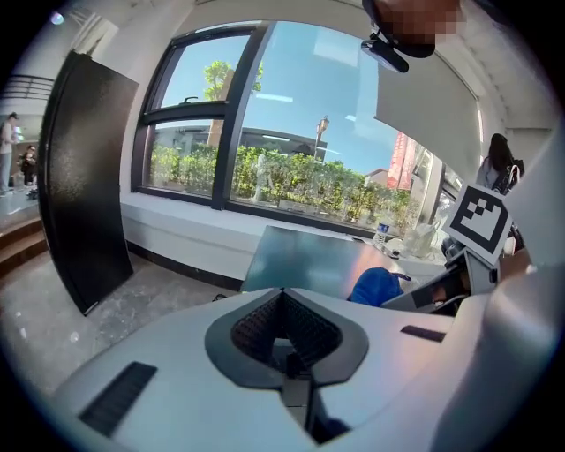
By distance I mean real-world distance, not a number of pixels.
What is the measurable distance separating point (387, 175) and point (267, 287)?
116.8 cm

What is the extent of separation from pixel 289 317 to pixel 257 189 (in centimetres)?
89.2

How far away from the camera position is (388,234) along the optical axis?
3.222 ft

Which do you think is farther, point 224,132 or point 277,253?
point 224,132

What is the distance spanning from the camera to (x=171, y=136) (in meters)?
0.78

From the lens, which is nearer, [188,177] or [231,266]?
[231,266]

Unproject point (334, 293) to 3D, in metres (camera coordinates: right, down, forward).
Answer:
(0.085, 0.113, 0.196)

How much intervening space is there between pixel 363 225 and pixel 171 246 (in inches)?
52.59

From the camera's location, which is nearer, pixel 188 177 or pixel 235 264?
pixel 235 264

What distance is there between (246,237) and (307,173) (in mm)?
591

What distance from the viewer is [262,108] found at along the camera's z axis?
29.06 inches

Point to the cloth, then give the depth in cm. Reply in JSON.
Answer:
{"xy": [378, 287], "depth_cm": 15.5}

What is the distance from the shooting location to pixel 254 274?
0.20 m

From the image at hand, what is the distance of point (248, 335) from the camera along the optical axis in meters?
0.07

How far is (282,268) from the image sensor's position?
23.8cm

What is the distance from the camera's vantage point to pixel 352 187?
88.7 centimetres

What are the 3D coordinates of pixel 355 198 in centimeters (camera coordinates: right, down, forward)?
(54.2, -19.5, 90.8)

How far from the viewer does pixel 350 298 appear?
18.8 centimetres

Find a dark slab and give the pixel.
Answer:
(84, 185)
